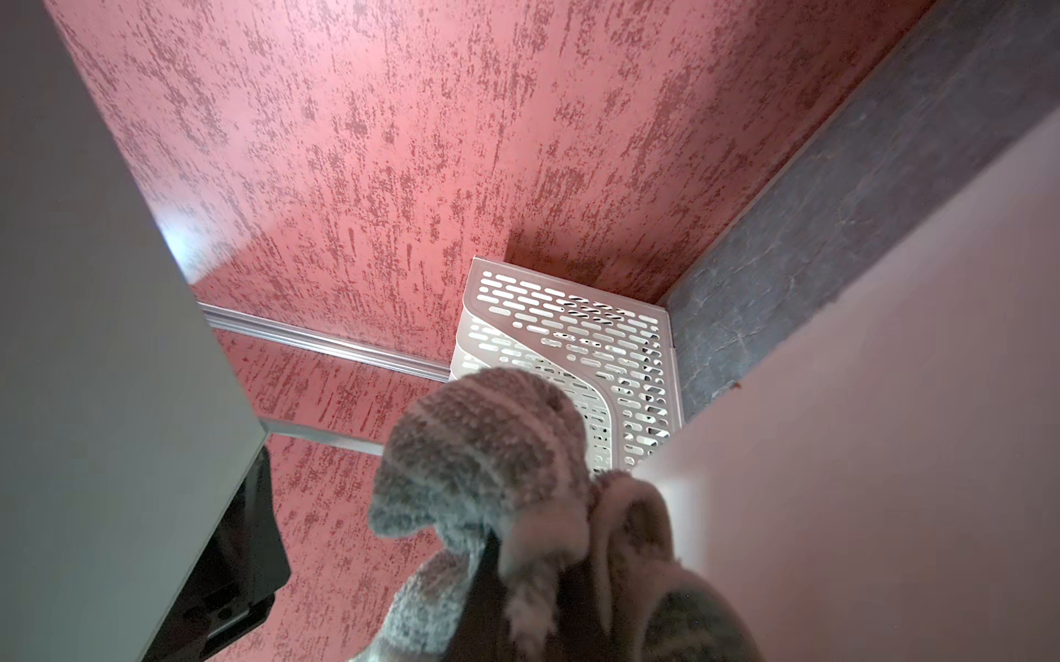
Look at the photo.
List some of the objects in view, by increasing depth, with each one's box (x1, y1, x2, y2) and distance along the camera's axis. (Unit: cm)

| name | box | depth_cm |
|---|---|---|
| black plastic object | [144, 448, 291, 662] | 19.0 |
| white perforated plastic basket | [451, 258, 683, 471] | 44.4 |

